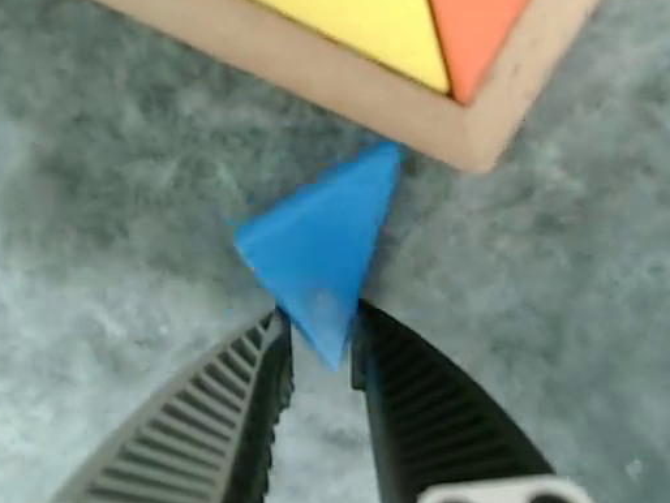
(1) Please determine how far apart pixel x=518, y=288 and pixel x=515, y=233 are.
A: 0.5 inches
B: 1.1 inches
Solution: A
(2) How far does the small blue triangle seen at x=320, y=246 lie from the point of view of this shot?
A: 1.5 inches
B: 2.5 inches
C: 4.2 inches
D: 0.9 inches
Solution: C
(3) Now determine: pixel x=280, y=482 or pixel x=376, y=226, which is farther from the camera?
A: pixel x=376, y=226
B: pixel x=280, y=482
Solution: B
(4) Report the depth value at pixel x=518, y=288.
A: 11.4 inches
B: 7.3 inches
C: 4.7 inches
D: 3.0 inches
Solution: C
